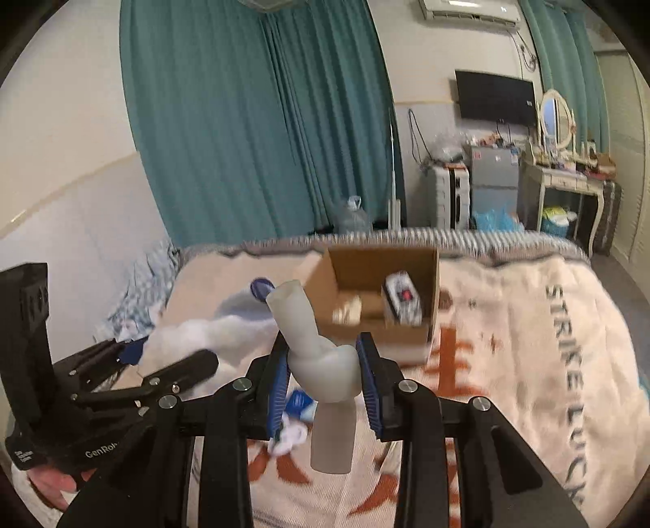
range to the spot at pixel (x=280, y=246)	76.5 cm
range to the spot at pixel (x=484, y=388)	29.0 cm
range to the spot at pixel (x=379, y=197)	221.2 cm
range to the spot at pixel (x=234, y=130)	132.5 cm
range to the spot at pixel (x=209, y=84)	105.5 cm
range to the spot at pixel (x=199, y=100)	102.3 cm
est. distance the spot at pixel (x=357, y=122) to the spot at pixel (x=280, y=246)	170.1 cm
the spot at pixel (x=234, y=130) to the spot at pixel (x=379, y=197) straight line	140.9 cm
